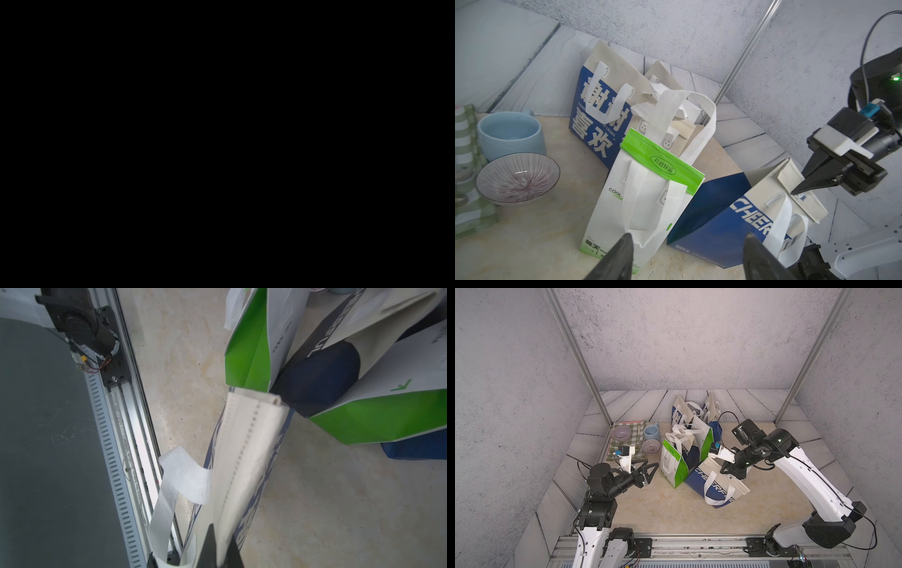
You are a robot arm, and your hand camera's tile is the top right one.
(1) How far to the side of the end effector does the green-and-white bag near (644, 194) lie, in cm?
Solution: 5.3 centimetres to the left
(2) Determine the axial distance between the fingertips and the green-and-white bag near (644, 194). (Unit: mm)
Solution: roughly 98 millimetres
